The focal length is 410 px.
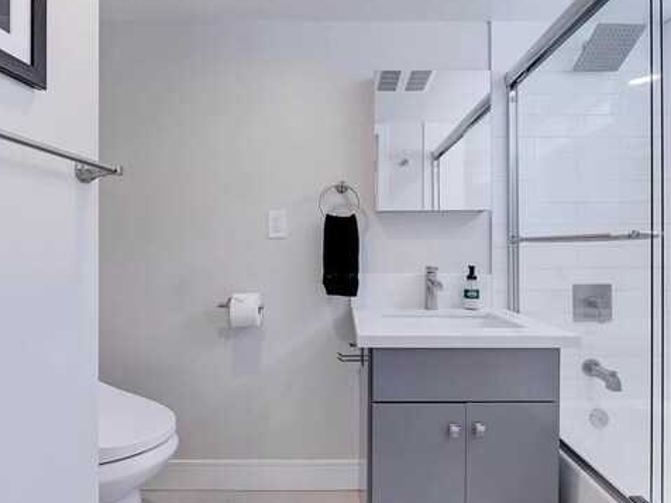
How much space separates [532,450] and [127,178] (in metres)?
1.87

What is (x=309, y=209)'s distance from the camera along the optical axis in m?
1.85

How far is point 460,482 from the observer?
1.22 metres

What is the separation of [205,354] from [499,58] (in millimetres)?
1865

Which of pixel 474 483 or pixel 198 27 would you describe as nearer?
pixel 474 483

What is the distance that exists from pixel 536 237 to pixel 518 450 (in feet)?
2.73

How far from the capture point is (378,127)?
180 centimetres

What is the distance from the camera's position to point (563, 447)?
1.37 m

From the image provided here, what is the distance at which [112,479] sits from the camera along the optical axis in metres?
1.21

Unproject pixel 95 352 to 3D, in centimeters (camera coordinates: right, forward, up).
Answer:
(-49, 86, -21)

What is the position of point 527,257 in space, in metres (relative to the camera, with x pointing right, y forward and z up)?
(0.83, 1.76, -0.02)

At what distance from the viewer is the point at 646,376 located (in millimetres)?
1149

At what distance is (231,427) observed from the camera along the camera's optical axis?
73.6 inches

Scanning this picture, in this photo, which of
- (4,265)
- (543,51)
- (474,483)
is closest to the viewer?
(4,265)

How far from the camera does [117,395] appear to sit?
1.59 metres

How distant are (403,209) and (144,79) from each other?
1280 mm

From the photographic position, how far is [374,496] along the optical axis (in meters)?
1.23

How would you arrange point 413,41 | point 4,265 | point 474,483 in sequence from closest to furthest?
1. point 4,265
2. point 474,483
3. point 413,41

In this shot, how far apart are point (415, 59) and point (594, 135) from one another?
0.83 m

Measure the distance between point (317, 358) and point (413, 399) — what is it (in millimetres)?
710

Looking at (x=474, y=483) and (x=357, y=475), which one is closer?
(x=474, y=483)

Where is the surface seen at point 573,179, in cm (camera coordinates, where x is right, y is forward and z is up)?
(89, 152, 27)

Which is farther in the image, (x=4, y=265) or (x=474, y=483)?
(x=474, y=483)
